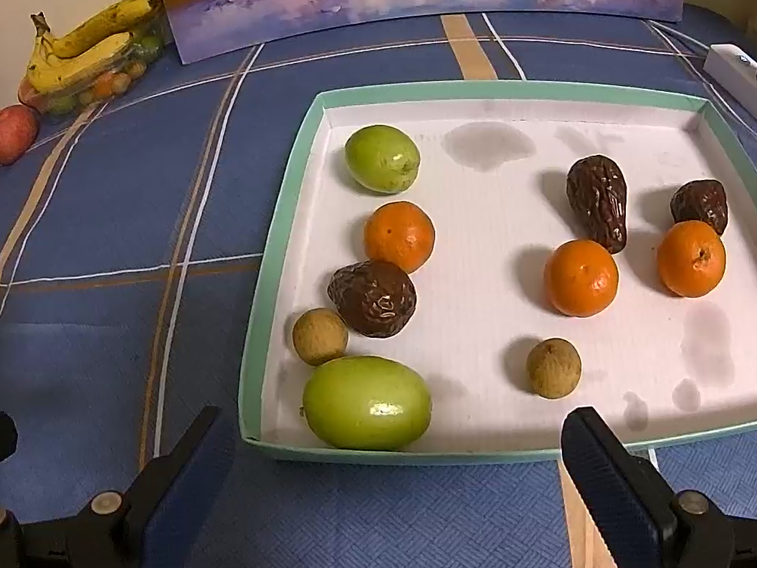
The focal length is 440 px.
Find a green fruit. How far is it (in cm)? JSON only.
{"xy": [360, 401], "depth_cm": 15.7}
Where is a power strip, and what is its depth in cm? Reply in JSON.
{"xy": [726, 62], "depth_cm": 28.3}
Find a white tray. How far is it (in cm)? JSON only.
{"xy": [670, 369], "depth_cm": 17.9}
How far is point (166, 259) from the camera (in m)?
0.25
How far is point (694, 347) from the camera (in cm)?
18.3
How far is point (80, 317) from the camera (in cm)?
23.8
